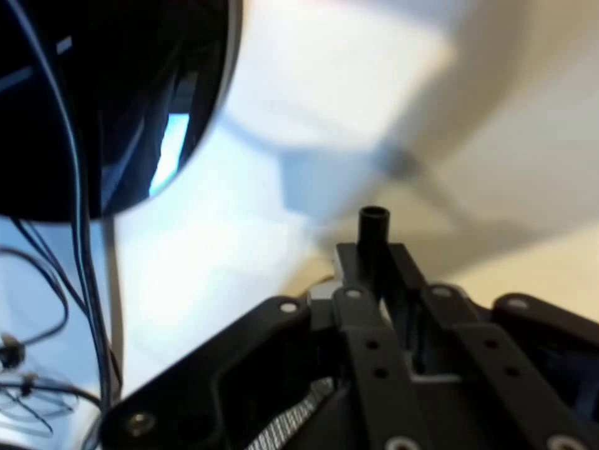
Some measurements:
the surface at column 404, row 40 depth (mm) = 180
the surface at column 581, row 391 depth (mm) = 107
the surface at column 430, row 355 depth (mm) = 124
